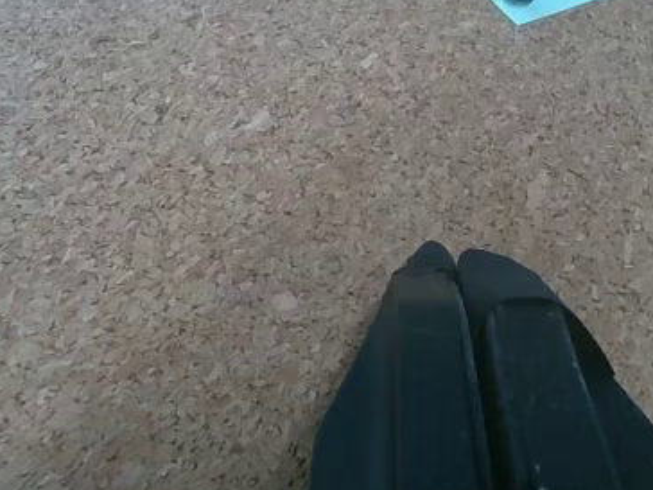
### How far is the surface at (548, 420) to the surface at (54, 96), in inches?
4.0in

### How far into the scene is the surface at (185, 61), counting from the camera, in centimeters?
13.1cm

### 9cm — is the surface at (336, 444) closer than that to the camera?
Yes

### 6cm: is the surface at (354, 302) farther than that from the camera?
Yes

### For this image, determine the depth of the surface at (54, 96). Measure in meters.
0.126m

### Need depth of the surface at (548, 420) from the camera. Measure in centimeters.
6.1cm

